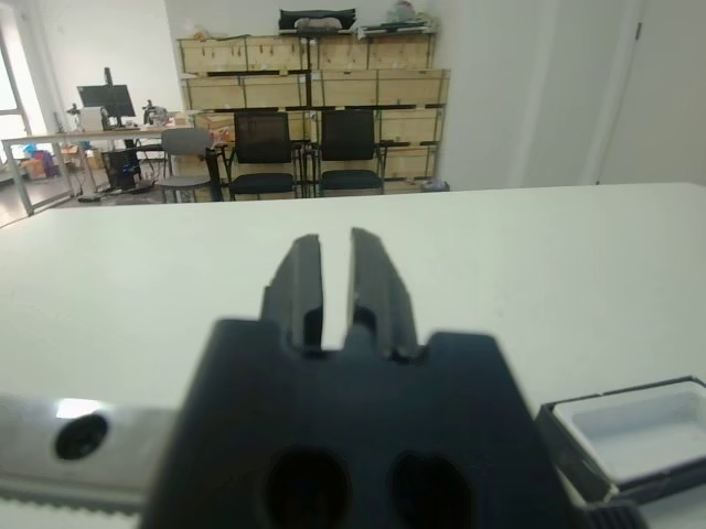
Now determine: the spot at pixel (75, 306) or the spot at pixel (169, 142), which is farther from the camera? Reply in plain English.
=> The spot at pixel (169, 142) is further.
Find the depth of the box @ (634, 424). Give it in metres. Reply in plain English.
=> About 0.17 meters from the camera.
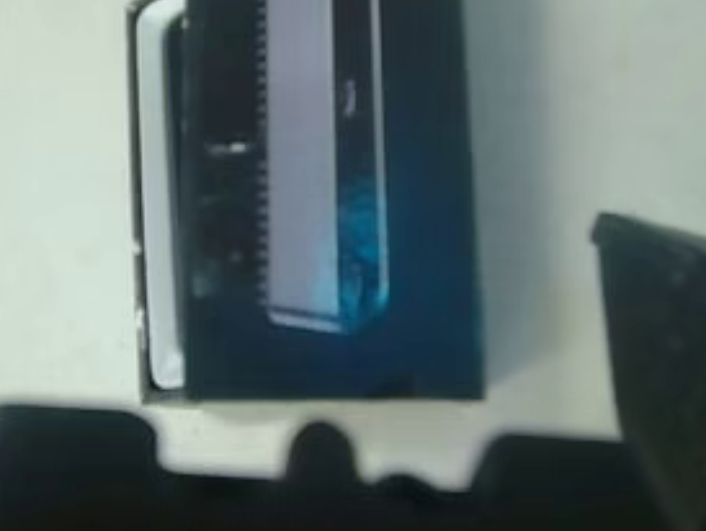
Now determine: the lid @ (333, 148) or the spot at pixel (163, 398), which is farther from the camera? Reply in plain English.
=> The spot at pixel (163, 398) is further.
Find the depth of the spot at pixel (228, 106). Give it in metres. Reply in plain English.
=> About 0.15 meters from the camera.
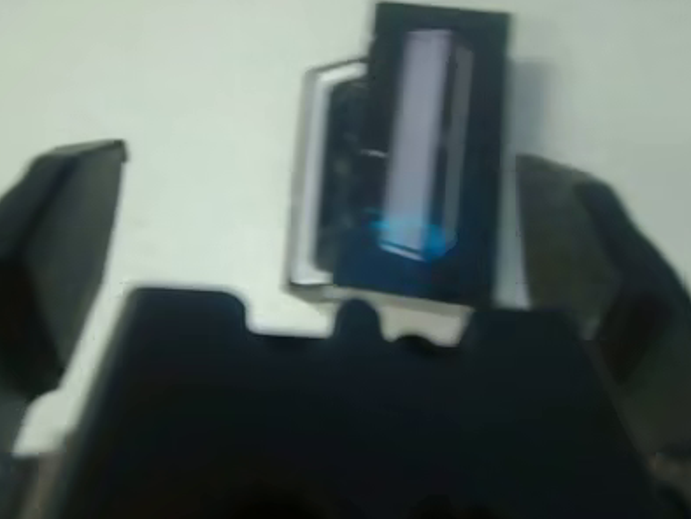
Now determine: the lid @ (425, 156) or the spot at pixel (125, 276), which is farther from the camera? Reply in plain English.
=> The spot at pixel (125, 276) is further.
Find the depth of the spot at pixel (551, 146). Give it in metres. Reply in plain English.
=> About 0.19 meters from the camera.
